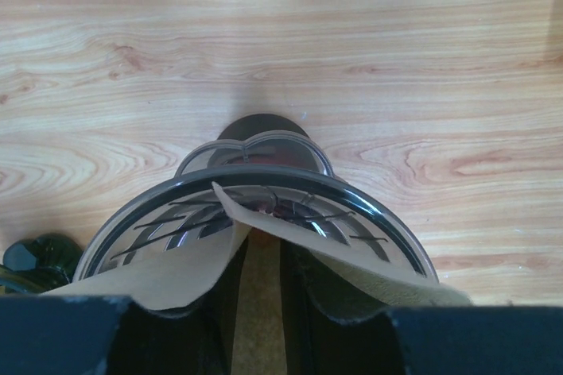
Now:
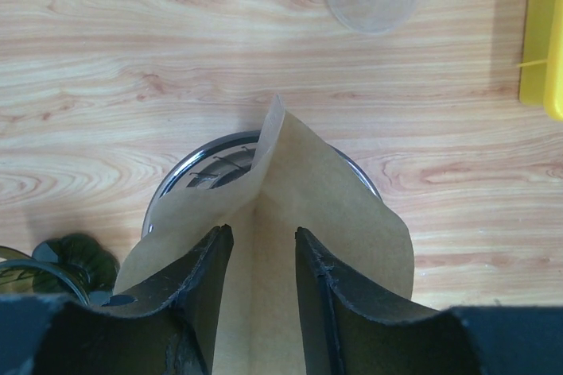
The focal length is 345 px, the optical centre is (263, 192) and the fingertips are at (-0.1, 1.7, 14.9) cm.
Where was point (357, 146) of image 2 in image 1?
[375, 132]
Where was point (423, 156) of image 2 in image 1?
[455, 144]
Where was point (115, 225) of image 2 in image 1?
[95, 223]
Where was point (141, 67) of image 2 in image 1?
[111, 37]
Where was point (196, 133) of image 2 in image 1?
[183, 118]
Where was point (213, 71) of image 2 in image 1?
[200, 41]
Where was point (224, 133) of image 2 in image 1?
[216, 117]
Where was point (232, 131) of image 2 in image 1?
[226, 115]
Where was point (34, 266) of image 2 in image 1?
out of view
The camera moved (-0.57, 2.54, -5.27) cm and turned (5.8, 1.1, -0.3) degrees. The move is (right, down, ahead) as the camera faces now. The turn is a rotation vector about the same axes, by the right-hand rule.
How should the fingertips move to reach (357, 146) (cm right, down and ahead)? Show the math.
Same point in image 1: (375, 132)
Lens distortion: small
Without the rotation = (375, 132) rotated by (-5.8, -1.1, 0.3) degrees = (367, 168)
Disparity in y = 168 - 146 = 22 px
Pixels from centre = 168 - 192 = -24 px
Depth = (focal length · move down - pixels from centre · move ahead) / disparity = (345 · 2.54 - (-24) · (-5.27)) / 22 = (876.3 - 126.48) / 22 = 749.82 / 22 = 34.1 cm
Right of the camera = (x - centre x) · depth / focal length = (357 - 263) · 34.1 / 345 = 9.3 cm
Down from the camera = (y - centre y) · depth / focal length = (146 - 192) · 34.1 / 345 = -4.5 cm
Offset = (right, down, depth) - fingertips = (9.3, -4.5, 34.1) - (-0.1, 1.7, 14.9) = (9.4, -6.2, 19.2) cm
Between the fingers? no
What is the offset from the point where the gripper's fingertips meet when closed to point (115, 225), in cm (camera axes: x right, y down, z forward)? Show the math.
Same point in image 1: (95, 223)
Lens distortion: small
Without the rotation = (95, 223) rotated by (-5.8, -1.1, 0.3) degrees = (84, 258)
Disparity in y = 258 - 225 = 33 px
Pixels from centre = 258 - 192 = 66 px
Depth = (focal length · move down - pixels from centre · move ahead) / disparity = (345 · 2.54 - 66 · (-5.27)) / 33 = (876.3 - (-347.82)) / 33 = 1224.12 / 33 = 37.1 cm
Right of the camera = (x - centre x) · depth / focal length = (115 - 263) · 37.1 / 345 = -15.9 cm
Down from the camera = (y - centre y) · depth / focal length = (225 - 192) · 37.1 / 345 = 3.5 cm
Offset = (right, down, depth) - fingertips = (-15.9, 3.5, 37.1) - (-0.1, 1.7, 14.9) = (-15.8, 1.8, 22.2) cm
Between the fingers? no
